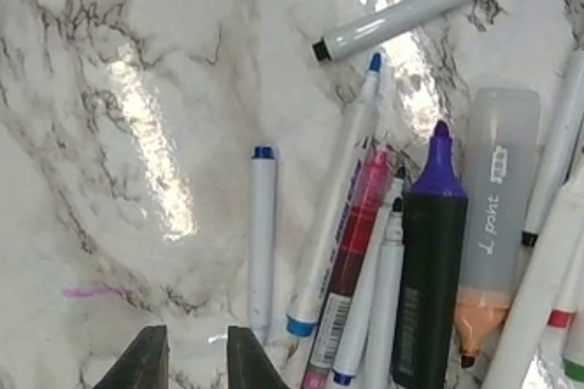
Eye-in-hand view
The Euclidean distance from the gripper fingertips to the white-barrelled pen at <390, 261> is 126 mm.
